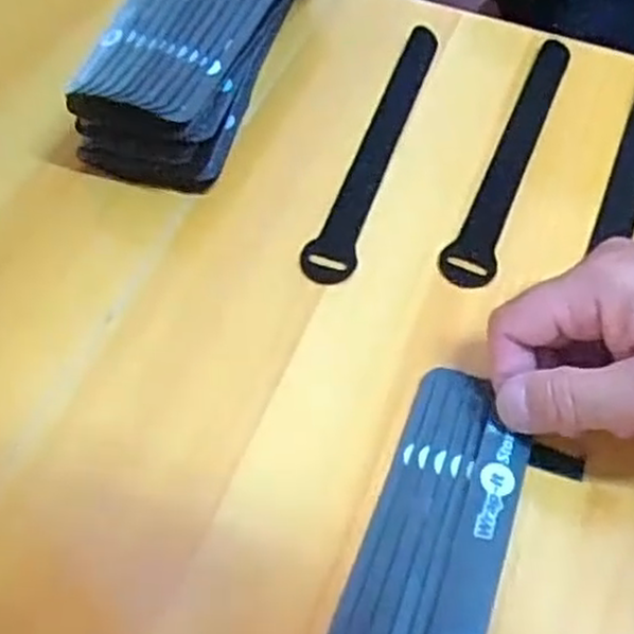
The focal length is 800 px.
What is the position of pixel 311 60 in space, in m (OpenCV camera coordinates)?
(-0.004, -0.160, 0.489)

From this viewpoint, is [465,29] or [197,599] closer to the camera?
[197,599]

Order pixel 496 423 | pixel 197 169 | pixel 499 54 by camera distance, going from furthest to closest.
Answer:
pixel 499 54, pixel 197 169, pixel 496 423

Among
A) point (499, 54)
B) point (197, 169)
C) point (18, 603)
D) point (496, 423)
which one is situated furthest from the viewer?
point (499, 54)

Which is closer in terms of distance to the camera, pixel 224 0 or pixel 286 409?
pixel 286 409

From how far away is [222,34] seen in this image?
0.40 metres

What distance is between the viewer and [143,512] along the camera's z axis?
0.32m

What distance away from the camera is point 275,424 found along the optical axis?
345 millimetres

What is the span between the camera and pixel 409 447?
335mm

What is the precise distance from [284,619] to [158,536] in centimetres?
5.7

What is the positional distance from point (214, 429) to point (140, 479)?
35 millimetres

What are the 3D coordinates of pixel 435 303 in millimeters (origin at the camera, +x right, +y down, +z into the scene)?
(56, -7, 380)

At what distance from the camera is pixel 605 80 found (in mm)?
478

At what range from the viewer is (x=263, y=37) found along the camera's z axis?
0.42 meters

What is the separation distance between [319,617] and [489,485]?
0.08 metres

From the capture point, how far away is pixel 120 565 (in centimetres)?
31.0

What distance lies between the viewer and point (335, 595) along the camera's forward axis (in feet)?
1.02

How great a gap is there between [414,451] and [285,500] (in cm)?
5.6

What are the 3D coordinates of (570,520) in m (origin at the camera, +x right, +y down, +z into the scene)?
(0.102, 0.081, 0.330)

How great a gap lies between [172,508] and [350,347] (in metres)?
0.10

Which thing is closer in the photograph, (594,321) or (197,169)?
(594,321)

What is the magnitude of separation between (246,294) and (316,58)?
0.628 feet

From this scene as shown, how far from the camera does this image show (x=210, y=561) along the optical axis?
12.40 inches
